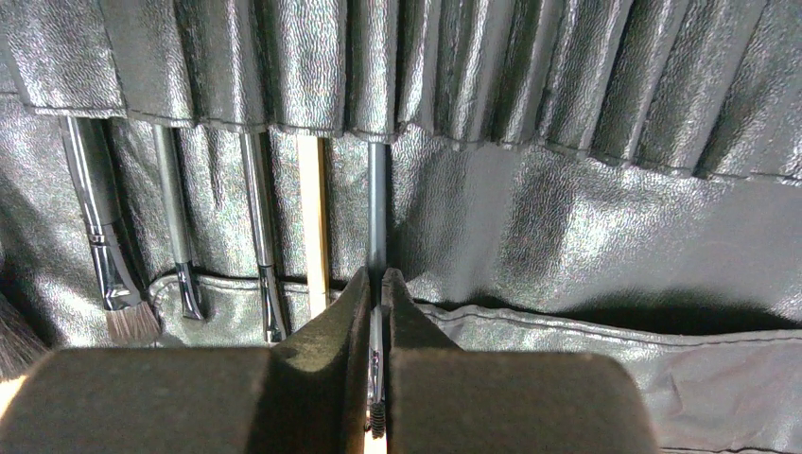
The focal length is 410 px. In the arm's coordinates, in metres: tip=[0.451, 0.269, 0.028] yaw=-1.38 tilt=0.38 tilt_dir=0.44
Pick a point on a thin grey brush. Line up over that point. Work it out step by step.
Thin grey brush: pixel (376, 208)
Spot straight below the gripper: (381, 274)
Error right in the image ~ 0.000 m
Error up in the image ~ 0.030 m
Image right, in the arm's axes = (cos(yaw), sin(yaw)) = (cos(-1.38), sin(-1.38)) = (0.190, -0.982)
Image up, in the arm's axes = (-sin(yaw), cos(yaw)) = (0.982, 0.190)
Move = error right * image right + error up * image up = 0.000 * (0.190, -0.982) + 0.030 * (0.982, 0.190) = (0.029, 0.006) m
New position = tip + move = (0.451, 0.269) + (0.029, 0.006) = (0.480, 0.275) m
Length of the move = sqrt(0.029**2 + 0.006**2) = 0.030 m
Lined up before the move (within 0.02 m)? 0.030 >= 0.02, so no
